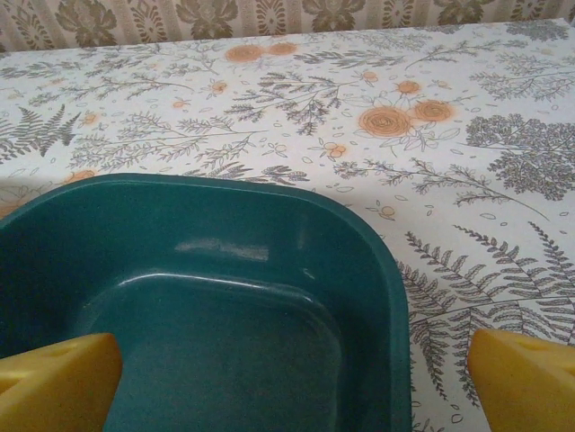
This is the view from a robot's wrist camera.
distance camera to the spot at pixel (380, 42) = 36.1 cm.
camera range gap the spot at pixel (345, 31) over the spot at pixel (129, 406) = 23.4 cm.
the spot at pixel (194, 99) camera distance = 31.6 cm.
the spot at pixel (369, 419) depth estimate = 11.2 cm.
